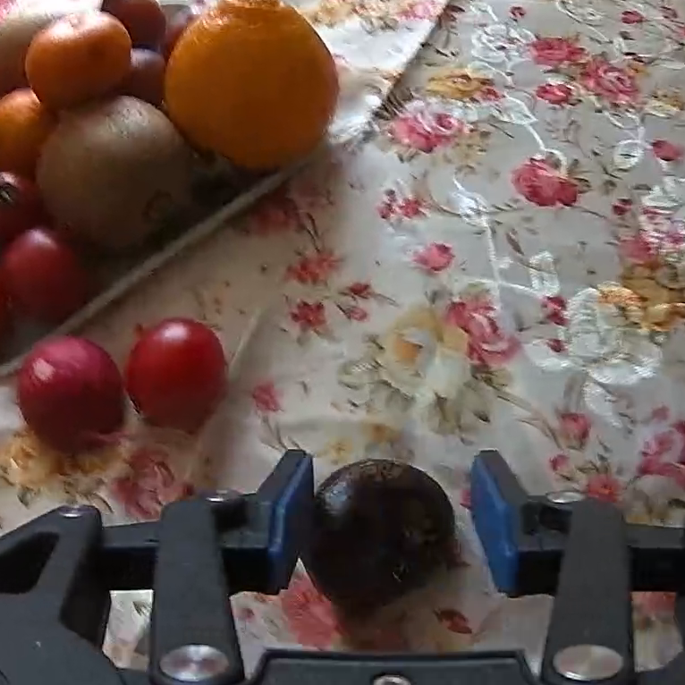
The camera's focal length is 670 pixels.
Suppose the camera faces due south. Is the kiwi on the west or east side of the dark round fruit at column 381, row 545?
east
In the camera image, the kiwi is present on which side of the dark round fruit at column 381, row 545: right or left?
left
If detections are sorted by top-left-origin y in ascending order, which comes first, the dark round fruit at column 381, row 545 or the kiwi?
the kiwi
